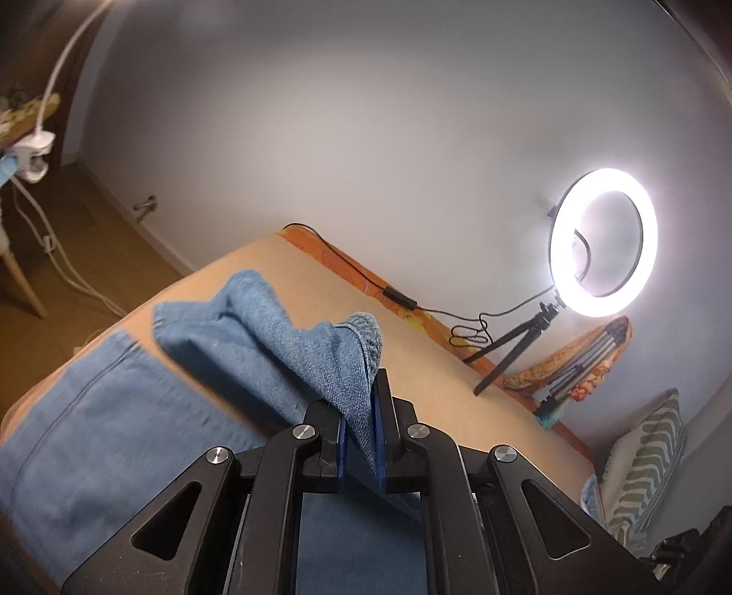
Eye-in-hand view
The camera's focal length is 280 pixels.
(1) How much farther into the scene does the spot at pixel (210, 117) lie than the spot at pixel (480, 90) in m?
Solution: Around 0.11 metres
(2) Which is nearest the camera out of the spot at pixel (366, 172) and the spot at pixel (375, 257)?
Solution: The spot at pixel (366, 172)
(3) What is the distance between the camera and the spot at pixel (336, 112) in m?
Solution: Around 0.41 metres
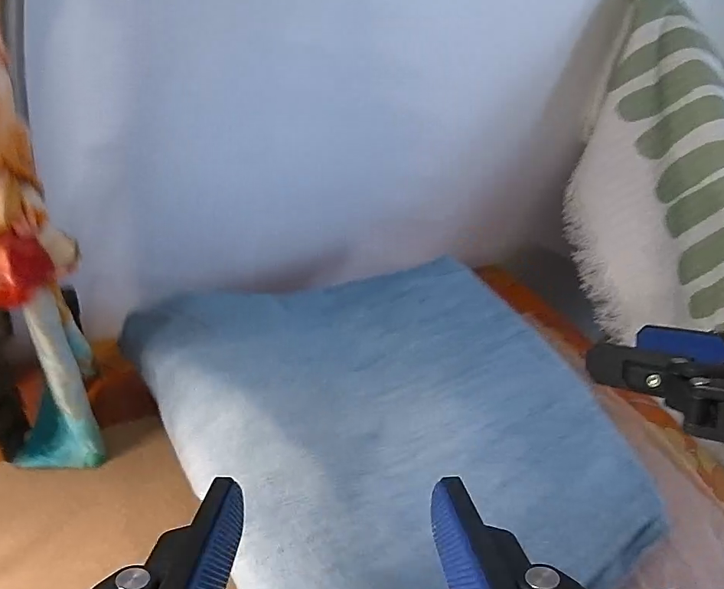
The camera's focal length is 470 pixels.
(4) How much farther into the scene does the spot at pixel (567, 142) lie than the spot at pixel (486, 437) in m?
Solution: Around 0.24 metres
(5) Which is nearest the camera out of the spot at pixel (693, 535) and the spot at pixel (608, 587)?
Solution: The spot at pixel (608, 587)
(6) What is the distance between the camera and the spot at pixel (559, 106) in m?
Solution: Around 0.44 metres
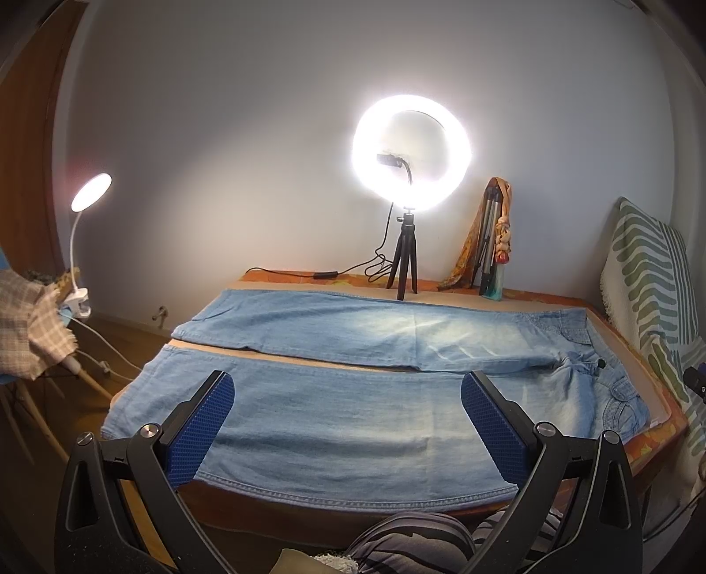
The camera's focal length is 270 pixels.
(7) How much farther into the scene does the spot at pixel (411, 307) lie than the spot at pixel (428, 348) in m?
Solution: Around 0.14 metres
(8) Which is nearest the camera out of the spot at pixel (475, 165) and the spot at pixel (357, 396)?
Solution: The spot at pixel (357, 396)
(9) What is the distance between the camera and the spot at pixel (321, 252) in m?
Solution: Around 0.73 metres
